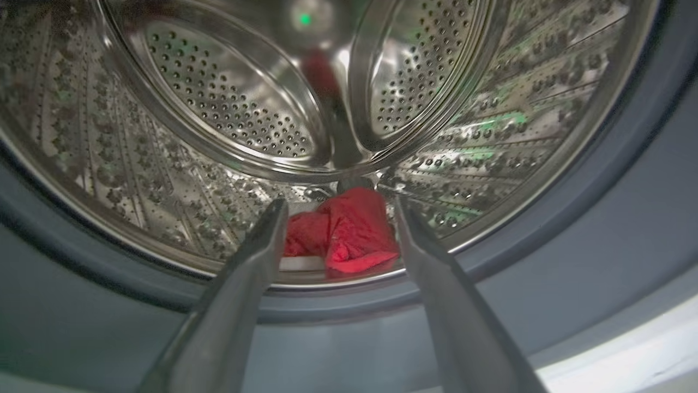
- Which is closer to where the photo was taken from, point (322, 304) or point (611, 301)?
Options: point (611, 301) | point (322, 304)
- point (611, 301)
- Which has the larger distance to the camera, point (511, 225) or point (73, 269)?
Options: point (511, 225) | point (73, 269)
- point (511, 225)
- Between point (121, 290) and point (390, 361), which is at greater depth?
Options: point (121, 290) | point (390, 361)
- point (390, 361)
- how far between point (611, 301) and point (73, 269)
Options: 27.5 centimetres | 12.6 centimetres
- 27.5 centimetres
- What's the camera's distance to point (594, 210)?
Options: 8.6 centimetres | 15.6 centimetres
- 15.6 centimetres
